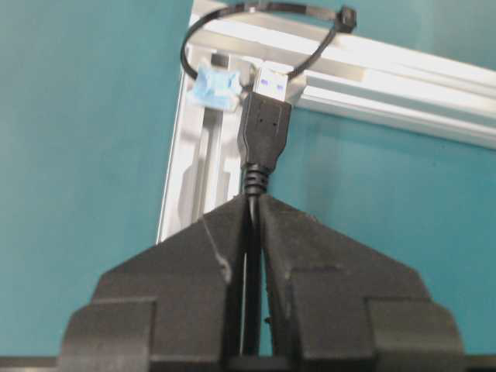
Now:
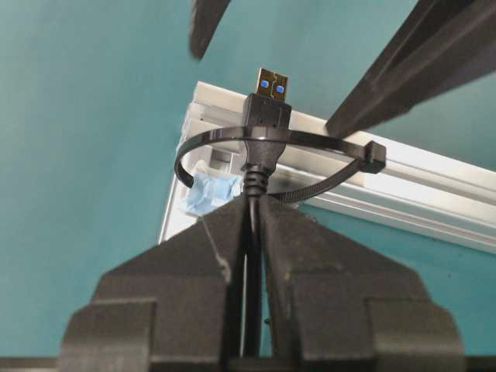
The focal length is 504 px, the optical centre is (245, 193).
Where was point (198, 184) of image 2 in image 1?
[201, 76]
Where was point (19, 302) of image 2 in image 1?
[58, 193]
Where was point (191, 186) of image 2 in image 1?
[195, 77]
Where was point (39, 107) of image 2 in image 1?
[57, 36]
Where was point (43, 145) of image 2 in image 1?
[65, 67]
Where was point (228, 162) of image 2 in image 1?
[226, 65]
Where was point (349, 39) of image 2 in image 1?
out of view
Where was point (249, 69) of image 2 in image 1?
out of view
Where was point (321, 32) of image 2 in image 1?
out of view
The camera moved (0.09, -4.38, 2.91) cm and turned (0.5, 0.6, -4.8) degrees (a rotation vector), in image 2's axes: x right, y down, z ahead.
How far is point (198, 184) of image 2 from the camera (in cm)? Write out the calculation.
Same point in image 1: (201, 76)
Lens distortion: small
Without the rotation = (201, 76) rotated by (-0.5, -0.6, 4.8) degrees = (206, 77)
Disparity in y = 77 − 184 = -107 px
Pixels from centre = 77 − 193 = -116 px
Depth = (focal length × move down − pixels from centre × move ahead) ÷ disparity = (504 × (-4.38) − (-116) × 2.91) ÷ (-107) = (-2207.52 − (-337.56)) ÷ (-107) = -1869.96 ÷ (-107) = 17.5 cm
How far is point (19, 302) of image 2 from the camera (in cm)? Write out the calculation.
Same point in image 1: (58, 193)
Lens distortion: small
Without the rotation = (58, 193) rotated by (-0.5, -0.6, 4.8) degrees = (52, 181)
Disparity in y = 181 − 302 = -121 px
Pixels from centre = 181 − 193 = -12 px
Depth = (focal length × move down − pixels from centre × move ahead) ÷ disparity = (504 × (-4.38) − (-12) × 2.91) ÷ (-121) = (-2207.52 − (-34.92)) ÷ (-121) = -2172.6 ÷ (-121) = 18.0 cm
